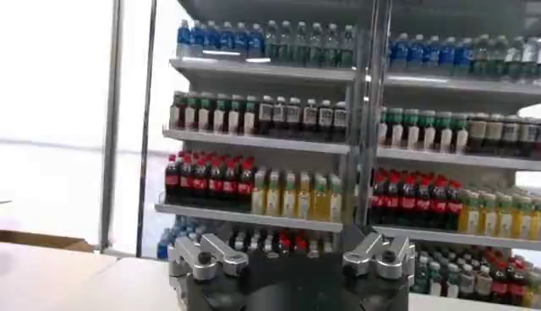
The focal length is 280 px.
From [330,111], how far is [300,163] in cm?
37.4

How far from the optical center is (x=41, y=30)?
6.320 ft

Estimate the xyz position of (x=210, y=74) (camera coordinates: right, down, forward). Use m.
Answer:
(-0.321, -0.442, 1.459)

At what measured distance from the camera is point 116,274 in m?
0.55

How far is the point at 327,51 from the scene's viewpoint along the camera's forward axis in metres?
1.32

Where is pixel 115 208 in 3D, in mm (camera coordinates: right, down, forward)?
(-1125, 354, 2002)

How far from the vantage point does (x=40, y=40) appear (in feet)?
6.34

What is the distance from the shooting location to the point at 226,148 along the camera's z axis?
1.59m

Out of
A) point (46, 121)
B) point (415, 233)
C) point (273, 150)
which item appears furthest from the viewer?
point (46, 121)

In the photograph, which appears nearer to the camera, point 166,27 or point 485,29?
point 485,29

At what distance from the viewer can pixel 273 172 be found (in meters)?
1.39

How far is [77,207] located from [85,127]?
58.4 centimetres

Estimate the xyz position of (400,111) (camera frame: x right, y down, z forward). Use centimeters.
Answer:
(60.9, -22.3, 131.3)

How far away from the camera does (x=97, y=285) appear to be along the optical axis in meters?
0.51

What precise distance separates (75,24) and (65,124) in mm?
700

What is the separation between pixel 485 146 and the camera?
129.5 centimetres

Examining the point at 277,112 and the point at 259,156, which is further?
the point at 259,156

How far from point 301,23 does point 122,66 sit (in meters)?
1.33

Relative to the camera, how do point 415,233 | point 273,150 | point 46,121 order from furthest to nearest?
point 46,121
point 273,150
point 415,233

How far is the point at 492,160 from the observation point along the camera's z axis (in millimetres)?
1248

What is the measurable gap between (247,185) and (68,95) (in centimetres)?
157.4

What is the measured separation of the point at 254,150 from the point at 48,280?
1.15 metres

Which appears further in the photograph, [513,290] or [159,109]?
[159,109]
